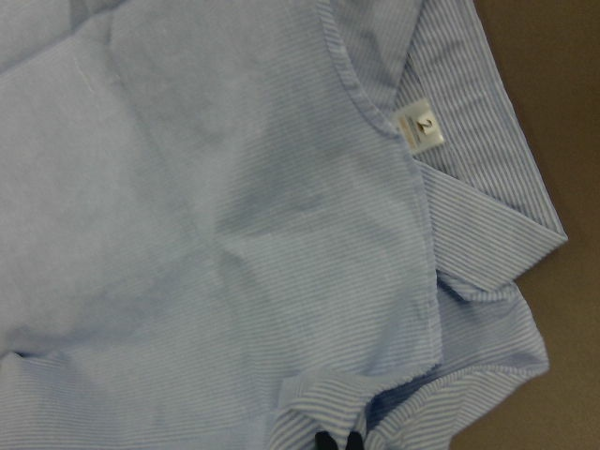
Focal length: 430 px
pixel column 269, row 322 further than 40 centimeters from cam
No.

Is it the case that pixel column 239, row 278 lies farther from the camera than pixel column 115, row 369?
No.

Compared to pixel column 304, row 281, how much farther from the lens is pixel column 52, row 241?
Approx. 5 centimeters.

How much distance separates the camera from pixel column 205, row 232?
Approx. 27 centimeters.

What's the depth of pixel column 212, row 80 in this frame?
Approx. 23 centimeters.

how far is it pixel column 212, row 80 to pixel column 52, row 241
Approx. 17 centimeters.

